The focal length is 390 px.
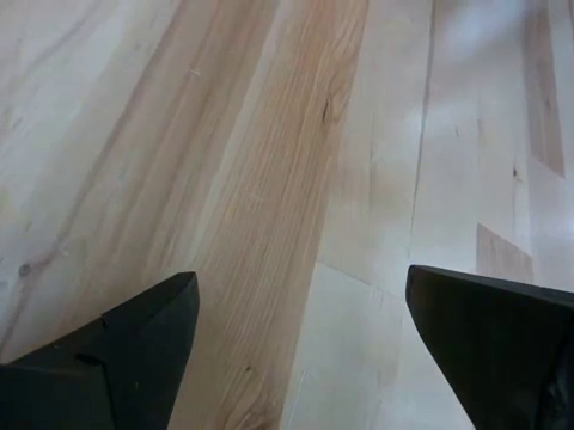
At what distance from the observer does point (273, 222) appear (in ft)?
0.430

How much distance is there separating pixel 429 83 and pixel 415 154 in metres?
0.052

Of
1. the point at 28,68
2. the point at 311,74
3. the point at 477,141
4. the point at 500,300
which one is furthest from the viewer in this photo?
the point at 477,141

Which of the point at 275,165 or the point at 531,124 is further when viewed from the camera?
the point at 531,124

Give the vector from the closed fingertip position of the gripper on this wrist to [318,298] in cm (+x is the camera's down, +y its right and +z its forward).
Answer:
(0.8, 0.7, 2.3)

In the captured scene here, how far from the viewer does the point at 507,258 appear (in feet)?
0.663

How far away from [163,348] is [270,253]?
52 millimetres

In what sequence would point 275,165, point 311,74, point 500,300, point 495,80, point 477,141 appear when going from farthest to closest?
point 495,80 > point 477,141 > point 311,74 > point 275,165 > point 500,300

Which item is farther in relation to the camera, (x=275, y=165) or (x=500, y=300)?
(x=275, y=165)

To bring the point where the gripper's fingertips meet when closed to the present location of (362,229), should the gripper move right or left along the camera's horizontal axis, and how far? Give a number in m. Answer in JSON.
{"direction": "right", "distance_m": 0.026}

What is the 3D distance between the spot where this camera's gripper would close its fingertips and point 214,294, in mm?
25

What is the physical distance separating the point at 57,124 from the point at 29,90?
12mm

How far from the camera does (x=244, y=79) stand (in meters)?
0.143

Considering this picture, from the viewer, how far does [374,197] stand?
162 mm

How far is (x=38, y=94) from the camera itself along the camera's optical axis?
0.101 metres

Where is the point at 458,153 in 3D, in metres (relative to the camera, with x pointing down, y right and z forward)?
(-0.032, 0.089, 0.206)

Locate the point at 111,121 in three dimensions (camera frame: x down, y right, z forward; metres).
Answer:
(-0.027, -0.051, 0.111)

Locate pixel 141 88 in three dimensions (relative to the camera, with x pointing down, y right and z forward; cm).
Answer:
(-3.9, -4.5, 11.9)

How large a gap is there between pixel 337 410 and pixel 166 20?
14.2cm

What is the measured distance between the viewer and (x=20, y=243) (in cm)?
8.9

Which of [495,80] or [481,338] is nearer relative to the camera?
[481,338]

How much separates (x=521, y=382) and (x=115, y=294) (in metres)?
0.090

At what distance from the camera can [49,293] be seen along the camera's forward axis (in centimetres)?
9.0

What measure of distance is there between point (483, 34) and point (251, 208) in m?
0.230

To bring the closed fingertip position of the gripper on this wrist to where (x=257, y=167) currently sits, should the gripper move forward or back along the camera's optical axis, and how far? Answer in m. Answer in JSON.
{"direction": "forward", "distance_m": 0.025}

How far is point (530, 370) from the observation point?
64mm

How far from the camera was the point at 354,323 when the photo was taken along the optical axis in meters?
0.138
